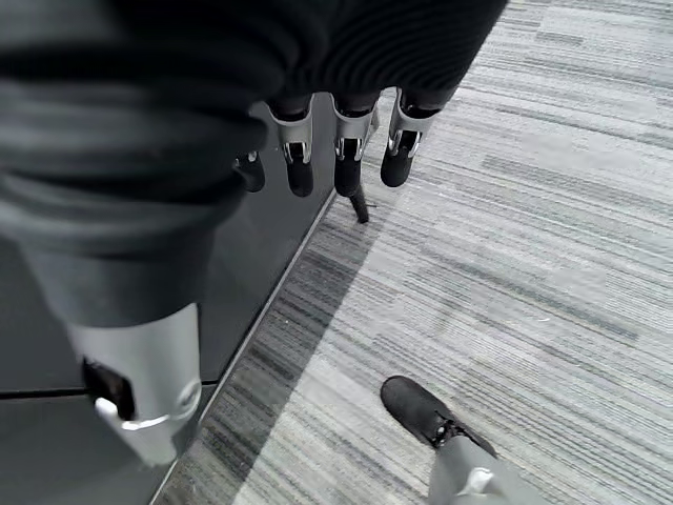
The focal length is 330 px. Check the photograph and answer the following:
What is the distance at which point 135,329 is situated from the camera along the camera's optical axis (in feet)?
0.20

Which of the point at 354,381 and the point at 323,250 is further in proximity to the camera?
the point at 323,250

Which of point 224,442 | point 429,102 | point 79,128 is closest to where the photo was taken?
point 79,128

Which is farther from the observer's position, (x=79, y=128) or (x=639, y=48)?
(x=639, y=48)

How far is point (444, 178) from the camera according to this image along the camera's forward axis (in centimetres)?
64.5

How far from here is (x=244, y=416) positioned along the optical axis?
2.008ft

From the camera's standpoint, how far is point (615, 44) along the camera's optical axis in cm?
63.1

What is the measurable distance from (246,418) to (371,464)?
0.23 metres

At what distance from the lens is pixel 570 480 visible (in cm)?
45.4

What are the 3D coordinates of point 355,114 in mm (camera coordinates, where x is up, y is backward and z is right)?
(61, -131, 15)

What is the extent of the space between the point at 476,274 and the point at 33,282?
57.8 centimetres

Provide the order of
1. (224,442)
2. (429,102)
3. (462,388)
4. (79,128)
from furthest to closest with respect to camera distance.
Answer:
(224,442) > (462,388) > (429,102) > (79,128)

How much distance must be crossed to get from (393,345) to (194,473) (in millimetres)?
430

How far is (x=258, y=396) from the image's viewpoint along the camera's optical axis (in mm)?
617

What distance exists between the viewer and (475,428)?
0.50m

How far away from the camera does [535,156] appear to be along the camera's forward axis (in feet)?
1.99

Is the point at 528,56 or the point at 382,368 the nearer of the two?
the point at 382,368

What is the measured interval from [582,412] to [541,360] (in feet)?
0.28

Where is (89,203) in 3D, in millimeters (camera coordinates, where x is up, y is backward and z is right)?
(10, -49, -33)

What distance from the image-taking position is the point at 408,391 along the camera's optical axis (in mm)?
519

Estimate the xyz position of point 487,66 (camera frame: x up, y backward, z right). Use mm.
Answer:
(427, -699, 357)

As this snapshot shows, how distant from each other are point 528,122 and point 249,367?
2.333 feet

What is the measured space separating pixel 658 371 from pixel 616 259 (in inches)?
6.75
